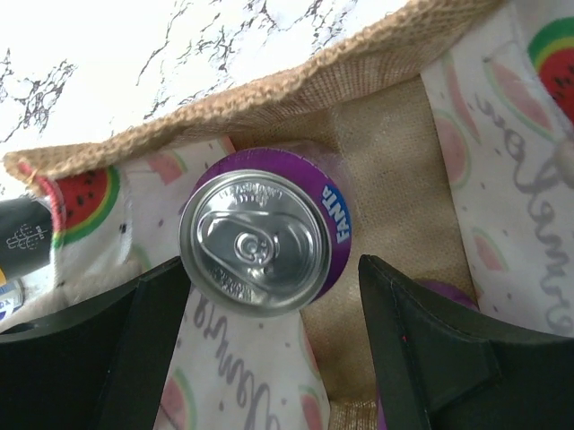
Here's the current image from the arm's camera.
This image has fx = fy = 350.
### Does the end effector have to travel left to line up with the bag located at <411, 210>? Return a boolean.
false

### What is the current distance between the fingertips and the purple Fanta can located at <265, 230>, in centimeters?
3.5 cm.

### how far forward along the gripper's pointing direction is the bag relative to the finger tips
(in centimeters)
Estimated 6.0 cm.

